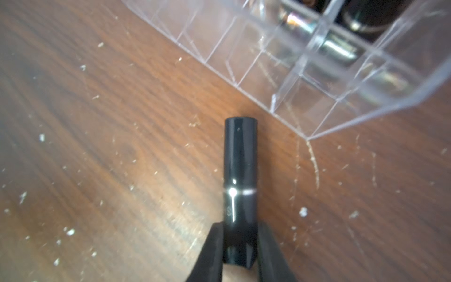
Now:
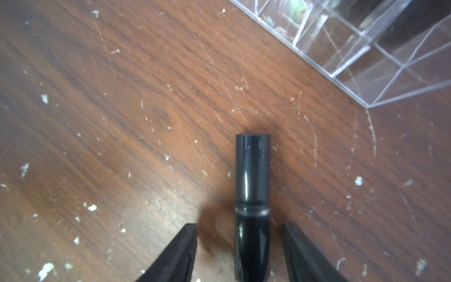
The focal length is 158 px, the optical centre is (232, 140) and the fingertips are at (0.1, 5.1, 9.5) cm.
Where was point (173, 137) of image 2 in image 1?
[137, 169]
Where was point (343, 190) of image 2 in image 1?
[288, 221]
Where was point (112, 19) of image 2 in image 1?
[94, 71]
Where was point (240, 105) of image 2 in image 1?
[193, 140]
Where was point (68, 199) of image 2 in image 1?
[52, 224]
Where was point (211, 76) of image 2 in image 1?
[169, 115]
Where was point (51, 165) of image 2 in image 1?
[42, 194]
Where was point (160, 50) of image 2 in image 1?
[129, 94]
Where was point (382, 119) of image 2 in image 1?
[323, 150]
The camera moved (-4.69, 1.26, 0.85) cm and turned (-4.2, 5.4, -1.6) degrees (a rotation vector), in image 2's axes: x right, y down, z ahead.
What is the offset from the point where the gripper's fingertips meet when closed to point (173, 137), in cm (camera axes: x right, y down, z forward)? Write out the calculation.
In image 1: (137, 169)
Lens distortion: small
Without the rotation = (137, 169) rotated by (4.2, -5.4, 1.6) degrees = (116, 156)
Disparity in x = 116 - 173 = -57 px
Pixels from centre = 116 - 232 = -116 px
Depth = (focal length * move right - pixels from centre * move ahead) / disparity = (158 * (-4.69) - (-116) * 0.85) / (-57) = (-741.02 - (-98.6)) / (-57) = -642.42 / (-57) = 11.3 cm
Right of the camera = (x - centre x) * depth / focal length = (173 - 232) * 11.3 / 158 = -4.2 cm
Down from the camera = (y - centre y) * depth / focal length = (137 - 140) * 11.3 / 158 = -0.2 cm
From the fingertips = (right, down, depth) - fingertips = (-4.2, -0.2, 11.3) - (0.1, 5.1, 9.5) = (-4.3, -5.3, 1.8) cm
Between the fingers? no
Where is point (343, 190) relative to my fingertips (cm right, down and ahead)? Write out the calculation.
In image 1: (288, 221)
Lens distortion: small
Without the rotation = (288, 221) rotated by (4.2, -5.4, 1.6) degrees = (268, 206)
Disparity in x = 268 - 343 = -75 px
Pixels from centre = 268 - 232 = 36 px
Depth = (focal length * move right - pixels from centre * move ahead) / disparity = (158 * (-4.69) - 36 * 0.85) / (-75) = (-741.02 - 30.6) / (-75) = -771.62 / (-75) = 10.3 cm
Right of the camera: about 7.3 cm
Down from the camera: about 3.0 cm
From the fingertips = (right, down, depth) - fingertips = (7.3, 3.0, 10.3) - (0.1, 5.1, 9.5) = (7.2, -2.1, 0.8) cm
Between the fingers? no
